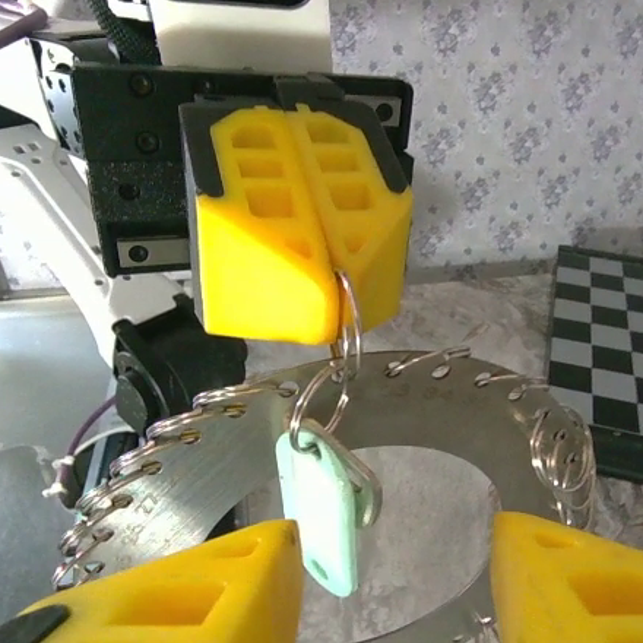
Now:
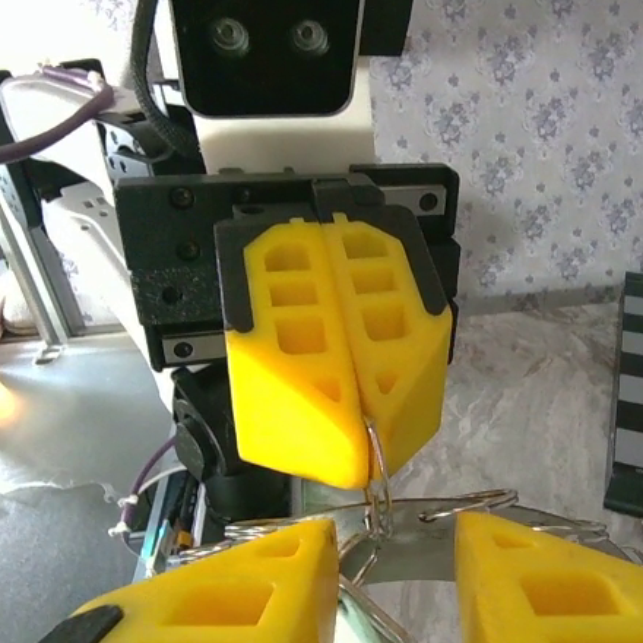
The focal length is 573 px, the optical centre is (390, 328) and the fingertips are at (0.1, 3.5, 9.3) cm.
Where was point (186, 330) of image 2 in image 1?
[141, 234]
